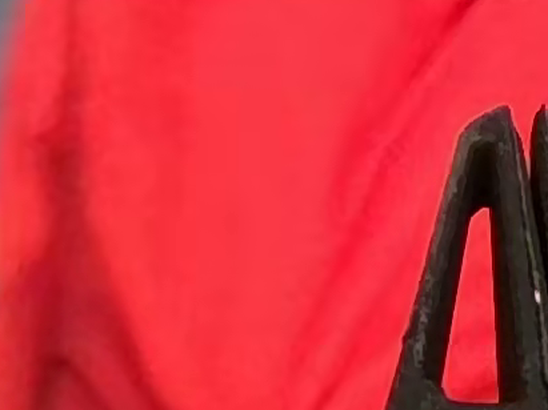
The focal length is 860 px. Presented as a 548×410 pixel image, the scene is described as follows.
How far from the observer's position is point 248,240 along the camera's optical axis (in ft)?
0.763

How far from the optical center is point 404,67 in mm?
213

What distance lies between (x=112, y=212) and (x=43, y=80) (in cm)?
4.0

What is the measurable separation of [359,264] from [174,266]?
0.051 metres

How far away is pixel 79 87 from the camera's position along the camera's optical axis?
24.3 centimetres

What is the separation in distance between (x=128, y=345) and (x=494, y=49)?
12.6 cm

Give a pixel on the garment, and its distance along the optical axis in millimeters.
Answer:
[294,63], 224 millimeters

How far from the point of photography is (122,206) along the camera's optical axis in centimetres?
24.2

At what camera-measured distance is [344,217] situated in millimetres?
222

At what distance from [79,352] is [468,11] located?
138 mm

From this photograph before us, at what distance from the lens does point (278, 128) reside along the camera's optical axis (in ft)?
0.746

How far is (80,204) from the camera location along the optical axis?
24.6 cm

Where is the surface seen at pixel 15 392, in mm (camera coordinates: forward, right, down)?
(245, -65, 48)

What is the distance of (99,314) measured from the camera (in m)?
0.247

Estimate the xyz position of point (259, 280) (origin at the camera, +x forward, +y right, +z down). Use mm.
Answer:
(232, -3, 19)
